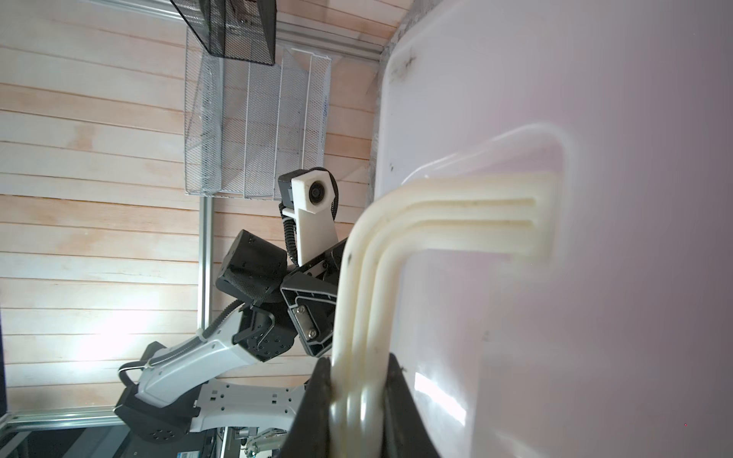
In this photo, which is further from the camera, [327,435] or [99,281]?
[99,281]

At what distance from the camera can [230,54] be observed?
1.754 feet

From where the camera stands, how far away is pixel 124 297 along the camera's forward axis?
0.706 metres

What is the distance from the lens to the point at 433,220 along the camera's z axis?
74 millimetres

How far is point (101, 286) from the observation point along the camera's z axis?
0.691 m

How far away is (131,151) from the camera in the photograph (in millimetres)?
657

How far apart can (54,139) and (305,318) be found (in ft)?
2.747

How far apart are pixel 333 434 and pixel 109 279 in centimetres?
89.5

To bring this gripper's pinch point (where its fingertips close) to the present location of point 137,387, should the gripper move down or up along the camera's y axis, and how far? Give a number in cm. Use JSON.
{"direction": "down", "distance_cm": 17.4}

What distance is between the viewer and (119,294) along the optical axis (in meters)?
0.703

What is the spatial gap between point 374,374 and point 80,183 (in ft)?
2.957

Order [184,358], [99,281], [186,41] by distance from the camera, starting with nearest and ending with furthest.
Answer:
[184,358] → [186,41] → [99,281]

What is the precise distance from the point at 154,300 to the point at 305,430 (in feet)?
2.836

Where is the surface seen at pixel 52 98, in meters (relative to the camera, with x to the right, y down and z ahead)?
(-0.703, -0.283, 0.606)

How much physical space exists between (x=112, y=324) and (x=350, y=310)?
3.081ft

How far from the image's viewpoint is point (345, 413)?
0.076m

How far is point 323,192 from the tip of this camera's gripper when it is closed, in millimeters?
168

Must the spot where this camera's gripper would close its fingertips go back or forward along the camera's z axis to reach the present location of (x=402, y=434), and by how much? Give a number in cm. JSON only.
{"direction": "back", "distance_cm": 3.4}

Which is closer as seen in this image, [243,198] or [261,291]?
[261,291]

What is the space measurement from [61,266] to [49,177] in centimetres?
21.7

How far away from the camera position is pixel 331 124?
2.407 ft

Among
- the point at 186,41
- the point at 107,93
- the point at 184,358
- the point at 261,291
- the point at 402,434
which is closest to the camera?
the point at 402,434

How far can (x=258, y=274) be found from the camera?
11.03 inches

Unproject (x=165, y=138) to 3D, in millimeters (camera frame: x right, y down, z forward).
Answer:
(-476, -211, 668)

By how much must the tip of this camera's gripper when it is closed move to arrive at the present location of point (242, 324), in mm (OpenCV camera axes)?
(-143, 76, 254)

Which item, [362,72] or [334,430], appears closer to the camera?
[334,430]

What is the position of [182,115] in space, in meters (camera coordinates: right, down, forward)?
(-0.431, -0.268, 0.666)
